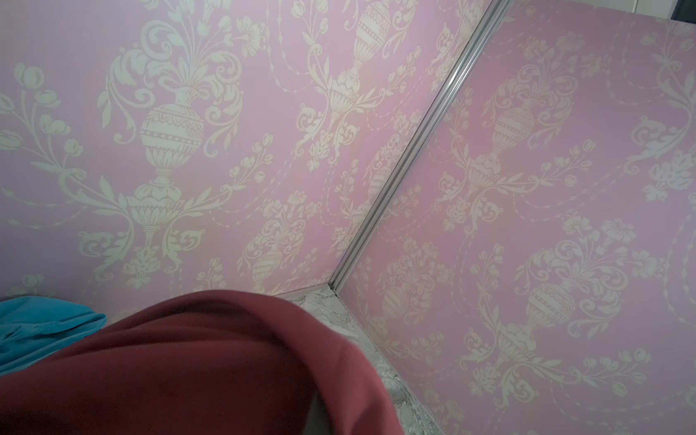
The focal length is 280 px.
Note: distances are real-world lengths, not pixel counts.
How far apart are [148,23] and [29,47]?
0.374 feet

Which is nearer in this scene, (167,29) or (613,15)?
(167,29)

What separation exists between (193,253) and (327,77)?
1.358 ft

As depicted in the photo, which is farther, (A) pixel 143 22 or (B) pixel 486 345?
(B) pixel 486 345

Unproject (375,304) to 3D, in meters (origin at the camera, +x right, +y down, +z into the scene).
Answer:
(0.089, 0.264, 0.920)

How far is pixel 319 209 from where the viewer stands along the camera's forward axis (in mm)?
733

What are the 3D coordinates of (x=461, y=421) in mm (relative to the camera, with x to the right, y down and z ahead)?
(294, 494, 749)

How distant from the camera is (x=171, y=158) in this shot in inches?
16.74

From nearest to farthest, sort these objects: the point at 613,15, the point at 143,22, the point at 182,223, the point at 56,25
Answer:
1. the point at 56,25
2. the point at 143,22
3. the point at 182,223
4. the point at 613,15

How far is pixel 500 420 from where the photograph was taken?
695 millimetres

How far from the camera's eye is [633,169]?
546 millimetres

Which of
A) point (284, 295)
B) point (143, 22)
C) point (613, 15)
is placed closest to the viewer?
point (143, 22)

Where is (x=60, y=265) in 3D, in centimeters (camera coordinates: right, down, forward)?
(-42.9, 6.7, 41.2)

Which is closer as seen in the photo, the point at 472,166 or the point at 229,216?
the point at 229,216

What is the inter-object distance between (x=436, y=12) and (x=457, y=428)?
0.952m

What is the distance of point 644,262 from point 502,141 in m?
0.348

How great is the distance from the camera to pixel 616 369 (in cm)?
56.9

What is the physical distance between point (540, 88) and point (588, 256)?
1.189 ft

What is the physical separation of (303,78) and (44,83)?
1.093 feet

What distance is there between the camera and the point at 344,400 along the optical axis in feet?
0.234

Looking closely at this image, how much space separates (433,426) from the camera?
2.371 feet

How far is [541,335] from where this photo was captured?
2.113 ft

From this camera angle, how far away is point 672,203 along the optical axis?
0.516 m
